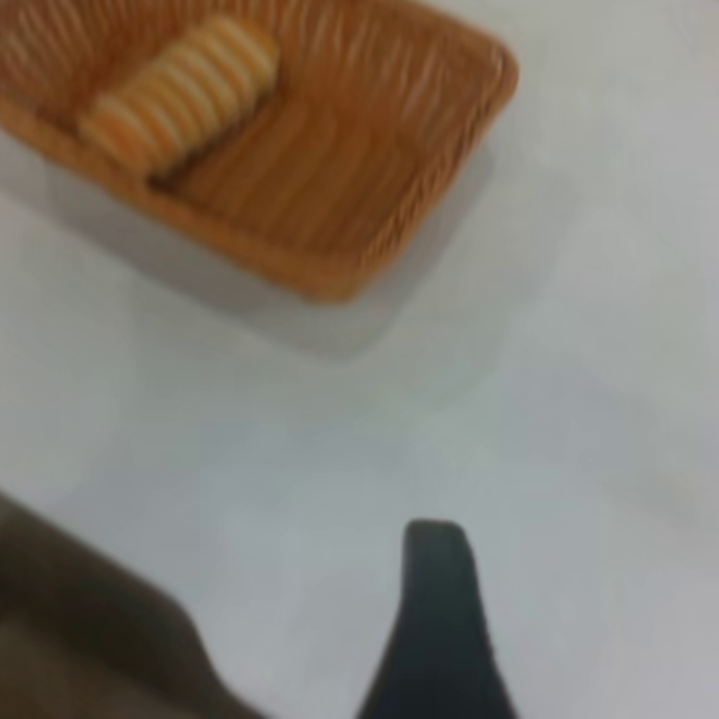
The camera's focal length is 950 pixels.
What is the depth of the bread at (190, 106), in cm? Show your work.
True size ≈ 6.1 cm
Edge pixels: (154, 58), (214, 139)
Size in pixels = √((214 − 154)² + (139 − 58)²) = 101 px
Depth = focal length × true size ÷ size in pixels = 950 × 6.1 ÷ 101 = 57.4 cm
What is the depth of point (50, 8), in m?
0.578
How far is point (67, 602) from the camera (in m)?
1.332
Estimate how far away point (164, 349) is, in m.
0.554
